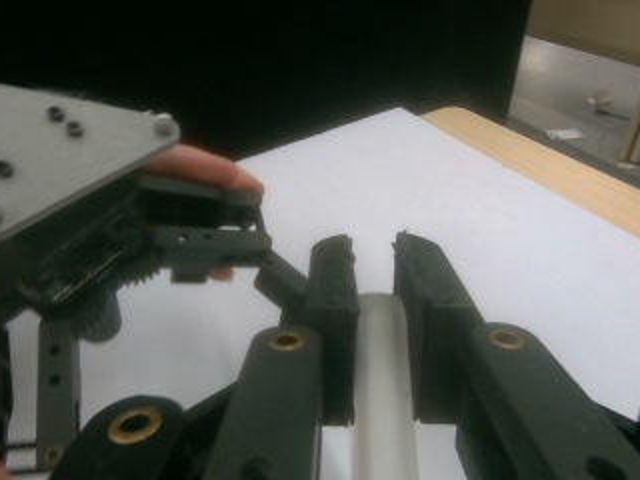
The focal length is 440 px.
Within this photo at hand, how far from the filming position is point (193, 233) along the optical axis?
0.605ft

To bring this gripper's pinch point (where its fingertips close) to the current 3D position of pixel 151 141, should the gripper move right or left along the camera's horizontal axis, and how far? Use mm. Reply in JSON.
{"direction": "left", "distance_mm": 70}

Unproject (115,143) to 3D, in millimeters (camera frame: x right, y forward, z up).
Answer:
(-66, 143, 31)

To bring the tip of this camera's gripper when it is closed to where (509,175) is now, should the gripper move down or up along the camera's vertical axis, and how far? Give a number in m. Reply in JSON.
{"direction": "up", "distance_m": 0.074}

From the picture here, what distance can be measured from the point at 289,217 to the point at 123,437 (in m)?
0.377

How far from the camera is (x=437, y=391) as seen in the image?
80 mm

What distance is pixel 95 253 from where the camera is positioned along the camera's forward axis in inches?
6.52

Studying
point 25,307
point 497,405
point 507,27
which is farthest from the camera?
point 507,27

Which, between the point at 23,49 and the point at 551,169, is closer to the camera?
the point at 551,169

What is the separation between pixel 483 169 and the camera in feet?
1.506

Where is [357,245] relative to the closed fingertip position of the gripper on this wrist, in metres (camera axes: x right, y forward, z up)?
(0.021, 0.277, 0.002)

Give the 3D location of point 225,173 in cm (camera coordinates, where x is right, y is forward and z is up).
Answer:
(-4.3, 19.9, 3.0)

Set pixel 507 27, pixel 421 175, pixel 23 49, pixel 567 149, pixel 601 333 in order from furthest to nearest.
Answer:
pixel 567 149, pixel 507 27, pixel 23 49, pixel 421 175, pixel 601 333

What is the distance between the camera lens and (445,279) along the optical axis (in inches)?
3.37

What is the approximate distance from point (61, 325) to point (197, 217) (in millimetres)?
67

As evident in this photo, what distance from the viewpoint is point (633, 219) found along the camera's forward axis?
40.0cm

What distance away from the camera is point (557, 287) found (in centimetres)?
32.4

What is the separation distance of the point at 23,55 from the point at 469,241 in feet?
2.628

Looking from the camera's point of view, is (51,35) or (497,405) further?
(51,35)

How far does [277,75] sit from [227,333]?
2.776 ft

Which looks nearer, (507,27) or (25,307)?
(25,307)

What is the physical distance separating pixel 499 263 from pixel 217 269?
9.81 inches

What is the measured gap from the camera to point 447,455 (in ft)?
0.789

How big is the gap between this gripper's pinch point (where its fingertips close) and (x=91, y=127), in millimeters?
100

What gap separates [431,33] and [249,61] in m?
0.571

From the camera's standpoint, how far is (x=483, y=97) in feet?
4.553

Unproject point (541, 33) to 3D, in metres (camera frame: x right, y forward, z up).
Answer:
(0.857, 1.647, 0.803)
